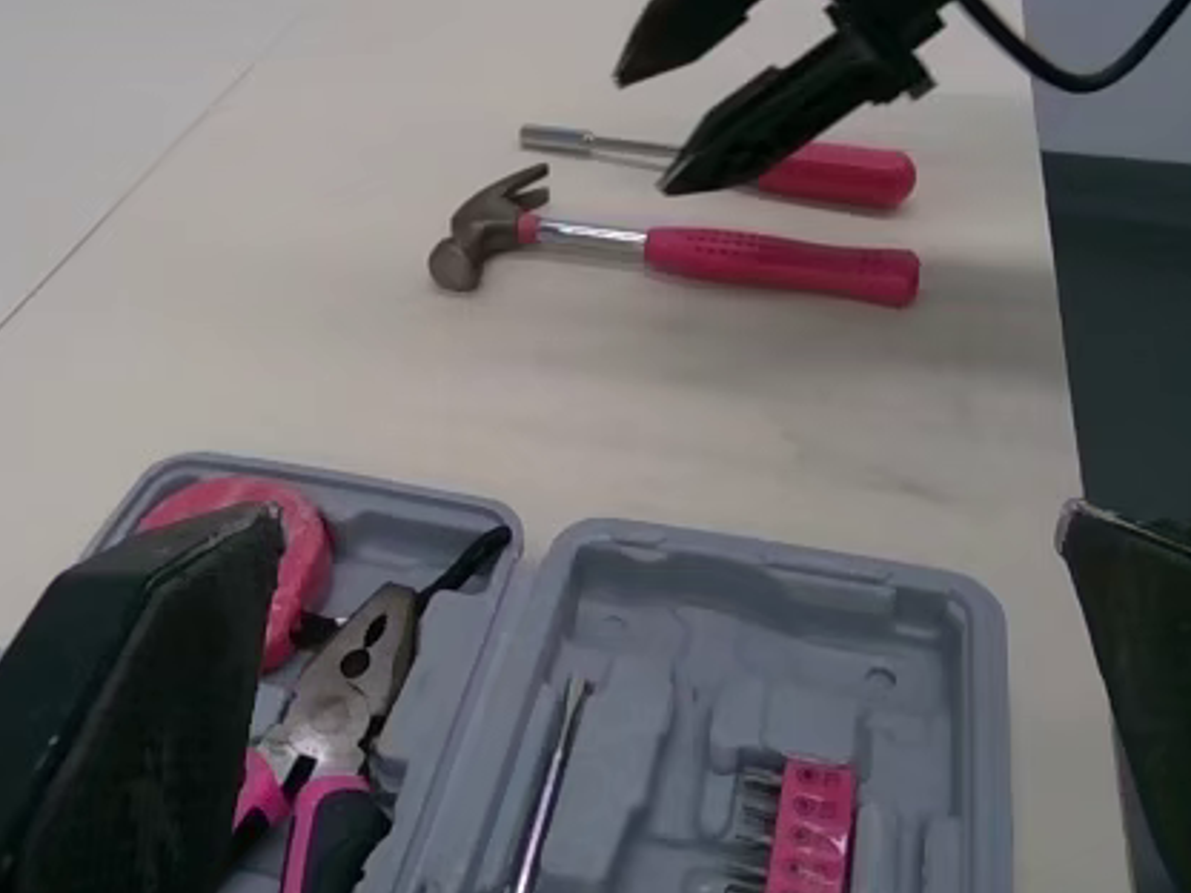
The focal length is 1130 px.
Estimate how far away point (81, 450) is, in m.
0.36
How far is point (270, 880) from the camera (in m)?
0.25
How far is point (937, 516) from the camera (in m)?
0.33
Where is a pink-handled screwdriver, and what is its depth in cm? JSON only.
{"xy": [846, 176], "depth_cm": 44.3}
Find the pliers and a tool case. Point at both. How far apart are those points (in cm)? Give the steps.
Pliers: at (304, 762), depth ≈ 26.9 cm
Tool case: at (731, 654), depth ≈ 29.2 cm
Gap in the image plane ≈ 10.7 cm
Depth gap = 29.2 - 26.9 = 2.3 cm
Distance = √(gap in the image plane² + depth gap²) = √(10.7² + 2.3²) = 10.9 cm
